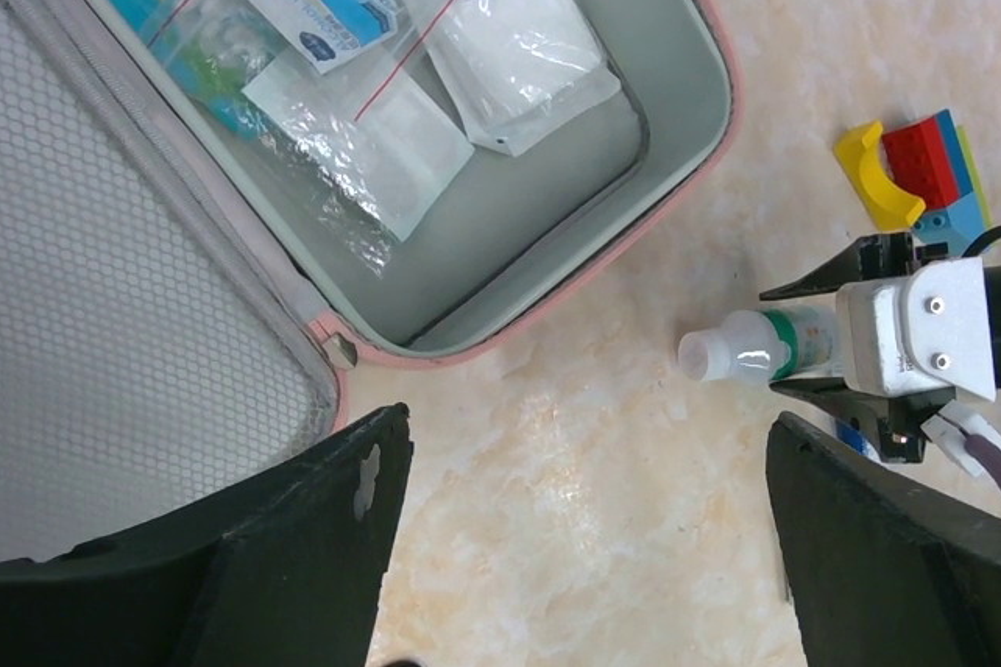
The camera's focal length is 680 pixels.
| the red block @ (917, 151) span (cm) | 6.1 |
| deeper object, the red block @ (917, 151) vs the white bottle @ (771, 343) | red block |
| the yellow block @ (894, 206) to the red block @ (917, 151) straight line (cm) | 4.3 |
